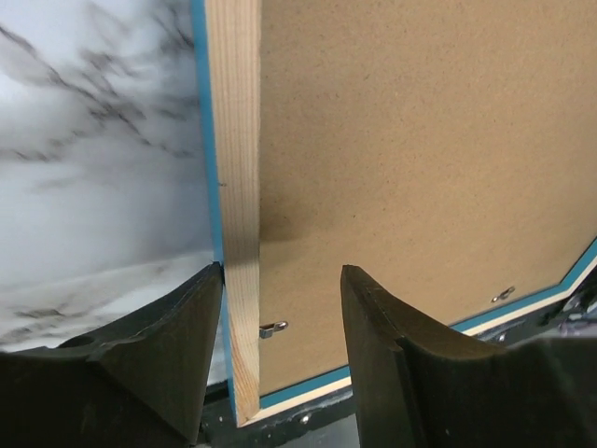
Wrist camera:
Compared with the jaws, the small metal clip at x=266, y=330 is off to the left.
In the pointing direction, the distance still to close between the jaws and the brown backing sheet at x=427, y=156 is 5.4cm.
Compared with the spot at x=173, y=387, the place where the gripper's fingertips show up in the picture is higher.
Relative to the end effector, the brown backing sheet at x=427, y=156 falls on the right.
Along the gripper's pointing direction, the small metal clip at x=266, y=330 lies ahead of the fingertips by 0.7cm.
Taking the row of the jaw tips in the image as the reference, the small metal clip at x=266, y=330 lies below it.
